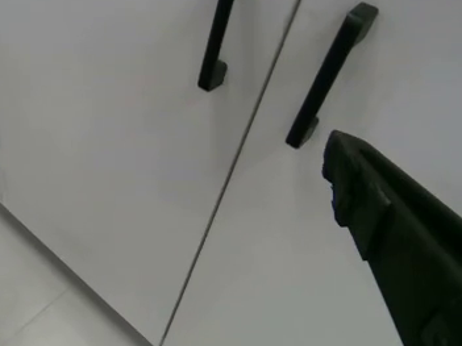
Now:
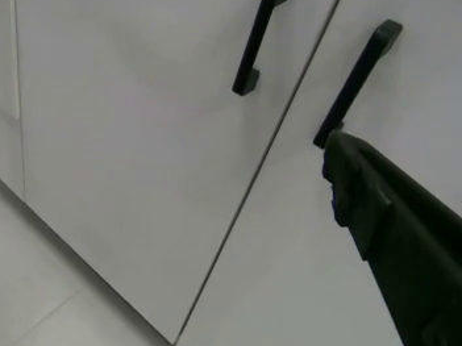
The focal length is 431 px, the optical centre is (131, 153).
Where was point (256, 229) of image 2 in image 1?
[233, 230]
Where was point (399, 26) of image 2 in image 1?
[374, 10]
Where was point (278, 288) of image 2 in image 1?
[260, 290]
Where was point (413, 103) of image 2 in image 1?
[392, 94]
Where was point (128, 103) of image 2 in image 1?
[95, 99]
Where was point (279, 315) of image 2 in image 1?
[263, 317]
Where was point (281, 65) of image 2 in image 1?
[248, 55]
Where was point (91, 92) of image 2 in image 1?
[58, 89]
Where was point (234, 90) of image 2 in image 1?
[200, 85]
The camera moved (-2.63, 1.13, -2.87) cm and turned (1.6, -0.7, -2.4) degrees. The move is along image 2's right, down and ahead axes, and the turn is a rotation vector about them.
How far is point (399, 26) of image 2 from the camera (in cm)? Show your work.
In image 1: (374, 10)
Lens distortion: small
Corrected for the turn = (374, 10) rotated by (-1.6, 0.7, 2.4) degrees = (384, 33)
Disparity in x = 384 - 399 = -15 px
Pixels from centre = 384 - 131 = 253 px
Depth = (focal length * move right - pixels from centre * move ahead) / disparity = (431 * (-2.63) - 253 * (-2.87)) / (-15) = (-1133.53 - (-726.11)) / (-15) = -407.42 / (-15) = 27.2 cm
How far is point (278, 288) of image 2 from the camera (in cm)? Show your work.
In image 1: (260, 290)
Lens distortion: small
Corrected for the turn = (260, 290) rotated by (-1.6, 0.7, 2.4) degrees = (261, 309)
Disparity in y = 309 - 288 = 21 px
Pixels from centre = 309 - 153 = 156 px
Depth = (focal length * move down - pixels from centre * move ahead) / disparity = (431 * 1.13 - 156 * (-2.87)) / 21 = (487.03 - (-447.72)) / 21 = 934.75 / 21 = 44.5 cm
